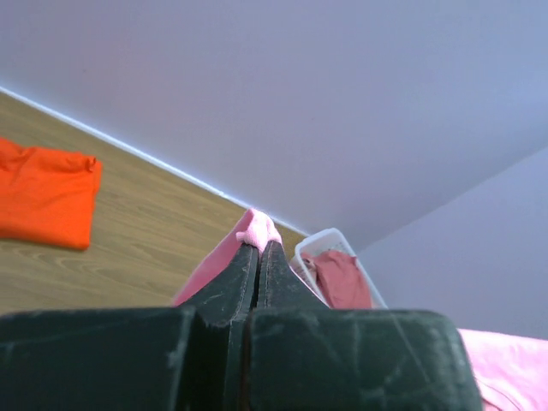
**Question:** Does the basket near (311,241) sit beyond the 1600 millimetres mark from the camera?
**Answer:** no

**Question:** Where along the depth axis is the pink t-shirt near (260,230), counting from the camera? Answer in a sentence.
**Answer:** The pink t-shirt near (260,230) sits 143 millimetres from the camera.

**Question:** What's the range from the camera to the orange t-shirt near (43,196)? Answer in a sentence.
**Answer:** The camera sees the orange t-shirt near (43,196) at a depth of 565 millimetres.

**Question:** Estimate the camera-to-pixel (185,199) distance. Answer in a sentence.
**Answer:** Pixel (185,199) lies at roughly 820 millimetres from the camera.

